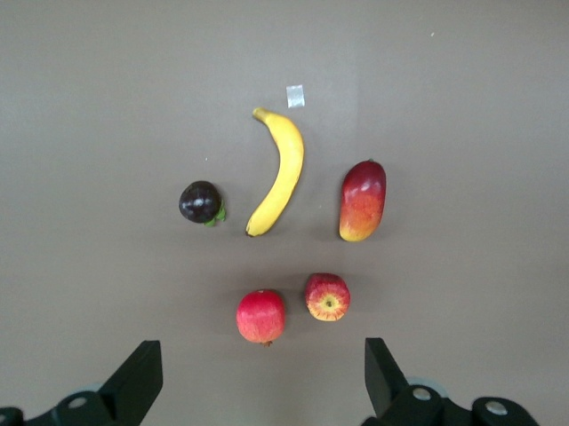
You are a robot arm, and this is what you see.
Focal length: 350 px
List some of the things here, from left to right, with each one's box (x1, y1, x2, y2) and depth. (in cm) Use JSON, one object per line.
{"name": "red apple", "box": [236, 289, 285, 346], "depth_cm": 50.5}
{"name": "yellow banana", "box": [246, 107, 304, 237], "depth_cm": 48.6}
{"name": "silver tape piece", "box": [286, 85, 305, 108], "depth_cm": 50.8}
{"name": "red apple", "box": [305, 272, 350, 321], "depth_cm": 49.7}
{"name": "red apple", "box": [339, 160, 387, 242], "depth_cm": 47.6}

